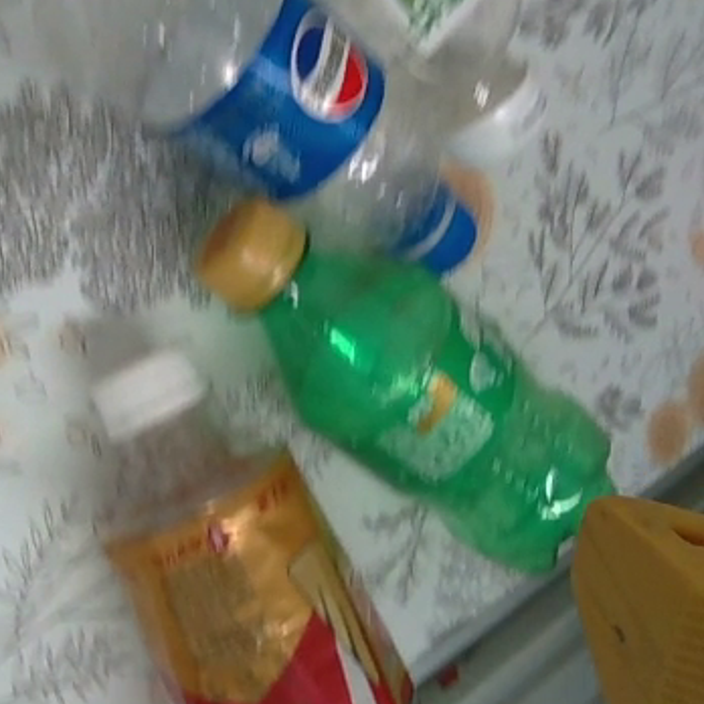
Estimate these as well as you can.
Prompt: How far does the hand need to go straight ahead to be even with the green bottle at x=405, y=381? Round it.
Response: 11cm.

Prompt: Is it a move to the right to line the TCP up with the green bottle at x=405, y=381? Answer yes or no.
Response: Yes.

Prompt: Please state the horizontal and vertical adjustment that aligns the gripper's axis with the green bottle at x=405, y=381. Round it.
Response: Right 4cm and down 6cm.

